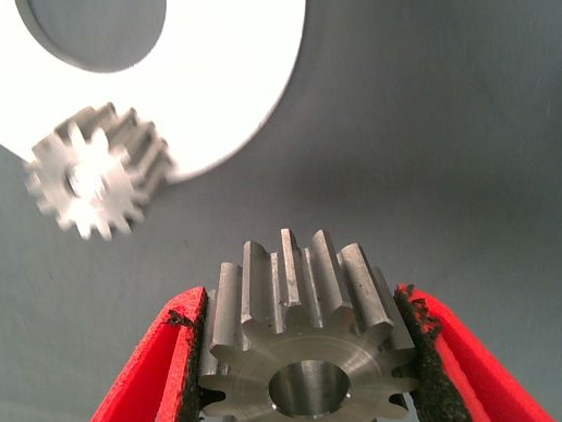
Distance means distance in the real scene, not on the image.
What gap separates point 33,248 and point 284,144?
0.436 ft

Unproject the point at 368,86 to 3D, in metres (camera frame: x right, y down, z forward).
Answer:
(0.032, -0.045, 0.150)

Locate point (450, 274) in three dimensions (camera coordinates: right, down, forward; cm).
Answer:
(7.7, 2.9, 19.6)

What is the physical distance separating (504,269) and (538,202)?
0.035 metres

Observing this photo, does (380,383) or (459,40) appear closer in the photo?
(380,383)

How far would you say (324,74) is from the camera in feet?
0.484

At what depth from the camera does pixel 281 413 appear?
0.083 metres

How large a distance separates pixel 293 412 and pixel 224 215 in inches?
4.20

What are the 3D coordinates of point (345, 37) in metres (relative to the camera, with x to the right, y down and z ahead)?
(0.022, -0.059, 0.141)

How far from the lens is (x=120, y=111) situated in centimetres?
14.9

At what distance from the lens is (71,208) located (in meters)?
0.140

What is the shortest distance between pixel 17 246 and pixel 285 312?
0.580 feet

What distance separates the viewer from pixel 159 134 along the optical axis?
6.10 inches

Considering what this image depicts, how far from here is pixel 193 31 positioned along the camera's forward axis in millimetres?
134

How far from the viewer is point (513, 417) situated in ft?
0.214

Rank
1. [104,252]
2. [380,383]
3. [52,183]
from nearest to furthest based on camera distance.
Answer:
[380,383] < [52,183] < [104,252]

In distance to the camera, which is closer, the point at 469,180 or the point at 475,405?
the point at 475,405

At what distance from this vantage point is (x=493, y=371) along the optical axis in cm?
7.0

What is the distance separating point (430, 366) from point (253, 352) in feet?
0.104

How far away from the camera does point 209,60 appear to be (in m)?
0.139

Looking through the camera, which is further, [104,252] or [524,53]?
[104,252]

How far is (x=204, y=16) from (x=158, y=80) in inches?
1.09

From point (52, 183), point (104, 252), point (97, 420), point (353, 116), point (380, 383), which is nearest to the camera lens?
point (97, 420)
